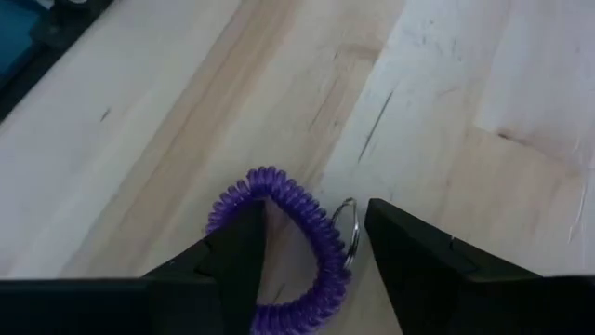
Measured in 3D, the distance from pixel 526,137 to the purple coil located at 278,244 is 3.5 inches.
The camera is separated from the purple coil located at 278,244 by 3.6 inches.
From the lens, pixel 155,138 is about 4.3 inches away.
